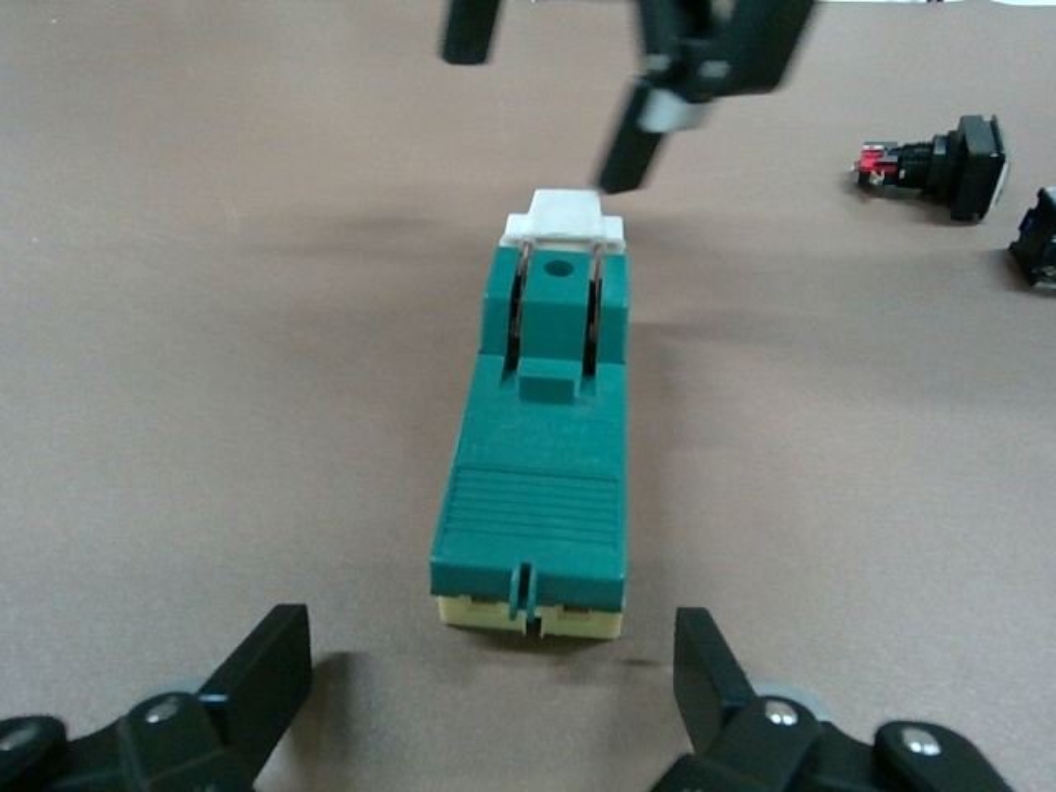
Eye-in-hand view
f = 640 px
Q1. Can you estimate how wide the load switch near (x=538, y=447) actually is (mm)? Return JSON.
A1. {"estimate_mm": 42}

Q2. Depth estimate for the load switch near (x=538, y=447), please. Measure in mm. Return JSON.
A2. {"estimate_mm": 161}

